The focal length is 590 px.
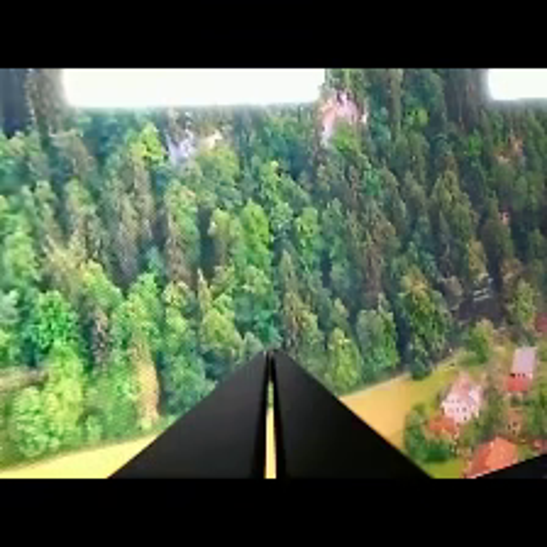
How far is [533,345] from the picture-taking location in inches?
18.39

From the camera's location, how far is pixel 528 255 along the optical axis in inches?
18.41

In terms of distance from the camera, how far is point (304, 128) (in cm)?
39.8

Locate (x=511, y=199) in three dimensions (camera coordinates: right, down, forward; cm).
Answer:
(20.3, -6.6, 46.3)

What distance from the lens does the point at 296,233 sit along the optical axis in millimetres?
395

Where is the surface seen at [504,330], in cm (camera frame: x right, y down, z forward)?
(19.4, 3.7, 45.6)

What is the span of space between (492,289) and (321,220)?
0.507 ft

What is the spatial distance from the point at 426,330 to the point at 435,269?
0.151 ft

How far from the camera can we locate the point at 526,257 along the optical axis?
0.467 meters

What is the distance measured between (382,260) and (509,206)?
126mm

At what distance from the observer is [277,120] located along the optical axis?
1.283 feet

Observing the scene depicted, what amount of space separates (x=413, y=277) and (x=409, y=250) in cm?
2.0

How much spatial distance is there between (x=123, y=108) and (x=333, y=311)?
0.620ft

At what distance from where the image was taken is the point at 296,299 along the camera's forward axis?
15.49 inches

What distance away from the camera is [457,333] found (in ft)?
1.443

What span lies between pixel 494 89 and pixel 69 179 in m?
0.331

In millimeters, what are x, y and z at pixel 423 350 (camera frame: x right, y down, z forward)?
(123, 49, 429)

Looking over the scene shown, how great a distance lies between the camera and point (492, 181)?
0.456 meters
